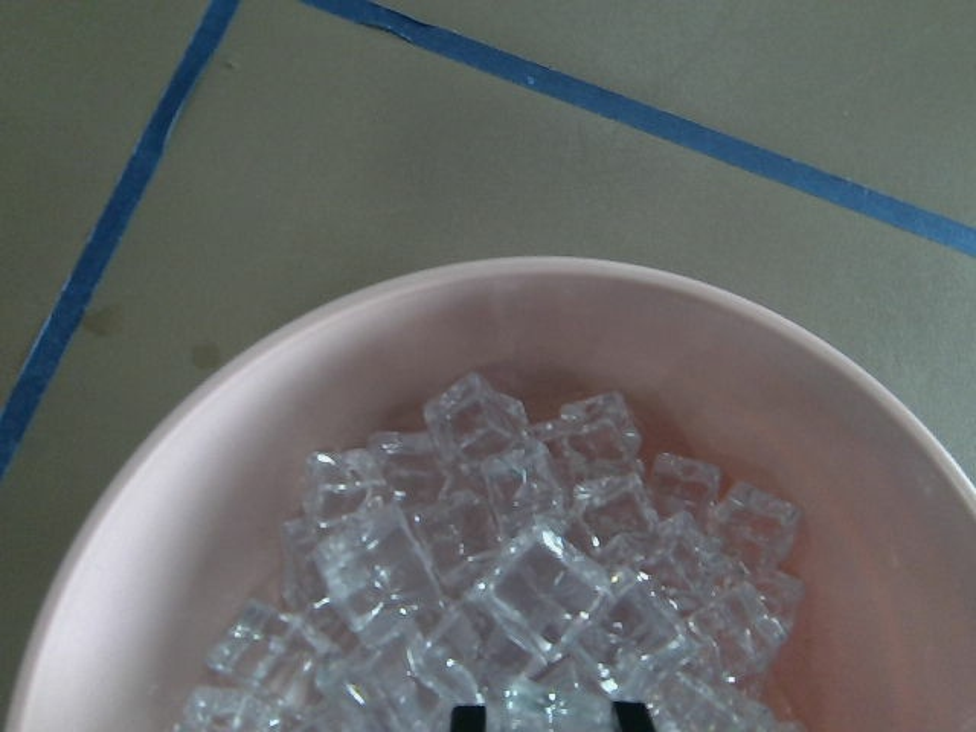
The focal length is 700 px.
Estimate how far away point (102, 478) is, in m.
0.229
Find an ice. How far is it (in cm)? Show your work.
Position in the image: (754, 522)
Opposite edges: (714, 507), (791, 546)
Apparent size = √((791 - 714)² + (546 - 507)²) = 86 px
Actual size ≈ 2.2 cm
Depth = focal length × actual size / apparent size = 700 × 2.2 / 86 = 17.9 cm
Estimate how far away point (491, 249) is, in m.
0.247
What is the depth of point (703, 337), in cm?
16.0
